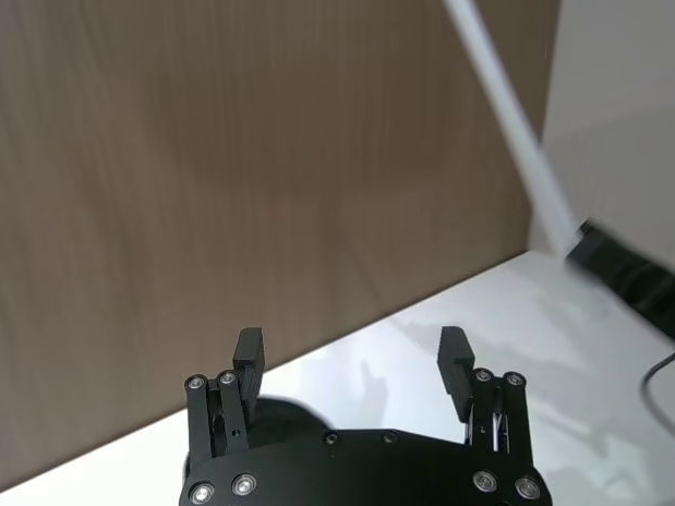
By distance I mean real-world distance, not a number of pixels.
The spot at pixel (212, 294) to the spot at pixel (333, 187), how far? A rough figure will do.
Close to 15cm.
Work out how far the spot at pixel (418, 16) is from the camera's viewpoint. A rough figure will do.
That's 43cm.
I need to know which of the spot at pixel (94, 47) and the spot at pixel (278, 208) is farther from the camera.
The spot at pixel (278, 208) is more distant.
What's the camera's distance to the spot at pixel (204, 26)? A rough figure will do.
The depth is 31cm.
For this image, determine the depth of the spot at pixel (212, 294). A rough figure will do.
The depth is 38cm.
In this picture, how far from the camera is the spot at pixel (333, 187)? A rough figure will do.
43cm.
